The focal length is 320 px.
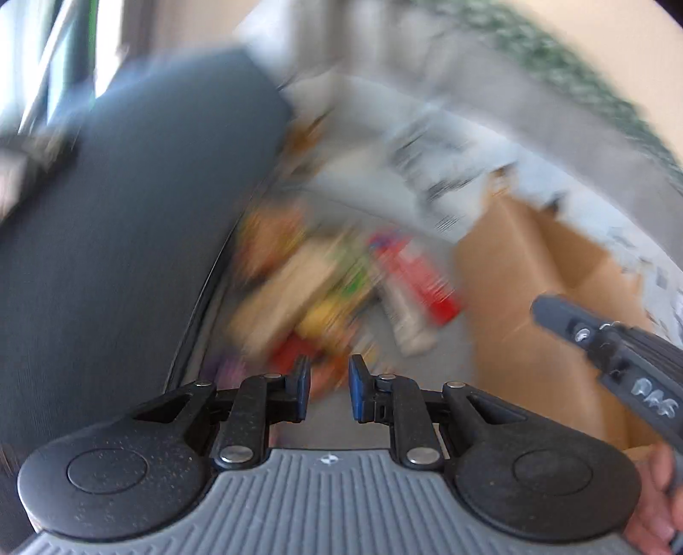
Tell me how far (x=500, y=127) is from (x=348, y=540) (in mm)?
654

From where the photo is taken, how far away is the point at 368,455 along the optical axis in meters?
0.06

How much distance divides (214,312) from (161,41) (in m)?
0.81

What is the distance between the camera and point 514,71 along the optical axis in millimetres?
420

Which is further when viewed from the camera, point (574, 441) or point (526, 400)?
point (526, 400)

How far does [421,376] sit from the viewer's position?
273mm

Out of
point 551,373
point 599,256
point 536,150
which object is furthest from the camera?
point 536,150

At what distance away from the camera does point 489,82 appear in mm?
443

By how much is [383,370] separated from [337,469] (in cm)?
21.7

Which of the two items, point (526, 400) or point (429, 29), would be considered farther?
point (429, 29)

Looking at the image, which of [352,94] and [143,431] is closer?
[143,431]

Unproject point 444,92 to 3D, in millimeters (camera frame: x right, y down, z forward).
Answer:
(201, -347, 465)

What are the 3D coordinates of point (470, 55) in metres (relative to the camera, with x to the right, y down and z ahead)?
(0.250, -0.416, 0.418)

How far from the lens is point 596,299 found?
0.40m

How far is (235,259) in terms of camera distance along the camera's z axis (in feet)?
0.83

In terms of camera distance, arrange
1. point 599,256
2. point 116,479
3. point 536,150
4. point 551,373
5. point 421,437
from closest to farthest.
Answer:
point 116,479, point 421,437, point 551,373, point 599,256, point 536,150

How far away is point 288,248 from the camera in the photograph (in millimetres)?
278

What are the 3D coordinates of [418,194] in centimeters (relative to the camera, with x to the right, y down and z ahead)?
(14.6, -15.5, 50.4)

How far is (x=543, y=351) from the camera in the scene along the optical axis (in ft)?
0.75

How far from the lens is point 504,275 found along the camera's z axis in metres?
0.31

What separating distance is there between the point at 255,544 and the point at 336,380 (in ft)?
0.68

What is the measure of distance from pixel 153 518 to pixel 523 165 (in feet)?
2.31

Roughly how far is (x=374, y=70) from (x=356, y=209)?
261 millimetres
